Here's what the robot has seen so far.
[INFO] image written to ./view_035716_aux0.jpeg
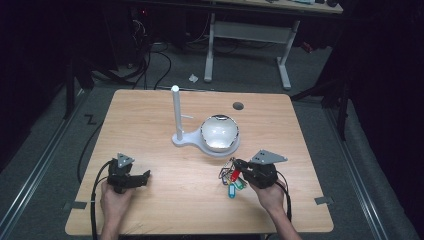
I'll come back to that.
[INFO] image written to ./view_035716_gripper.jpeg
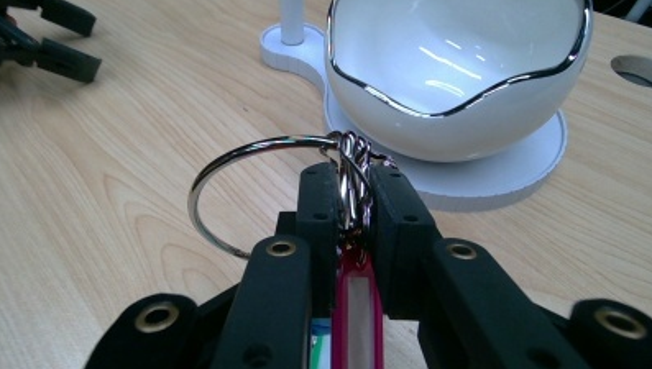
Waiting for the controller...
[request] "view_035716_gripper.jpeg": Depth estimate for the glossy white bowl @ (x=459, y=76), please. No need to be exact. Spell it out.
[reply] Twenty-four centimetres
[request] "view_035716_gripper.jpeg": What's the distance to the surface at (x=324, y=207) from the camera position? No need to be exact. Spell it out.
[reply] Eight centimetres
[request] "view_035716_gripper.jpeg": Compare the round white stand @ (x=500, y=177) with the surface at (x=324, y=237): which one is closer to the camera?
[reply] The surface at (x=324, y=237)
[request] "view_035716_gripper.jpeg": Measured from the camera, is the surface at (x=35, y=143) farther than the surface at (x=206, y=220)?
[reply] Yes
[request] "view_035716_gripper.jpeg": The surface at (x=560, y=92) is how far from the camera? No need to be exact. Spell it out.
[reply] Seventeen centimetres
